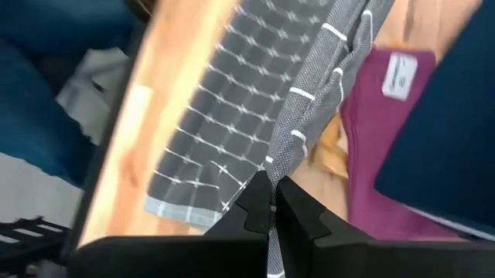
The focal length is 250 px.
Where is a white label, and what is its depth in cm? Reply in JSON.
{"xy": [403, 64], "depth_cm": 30.3}
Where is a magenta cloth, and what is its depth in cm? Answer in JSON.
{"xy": [375, 113], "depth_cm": 29.7}
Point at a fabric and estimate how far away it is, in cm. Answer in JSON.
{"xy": [435, 177], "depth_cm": 27.9}
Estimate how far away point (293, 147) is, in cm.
10.2
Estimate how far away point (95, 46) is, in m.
0.762
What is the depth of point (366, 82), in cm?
29.7
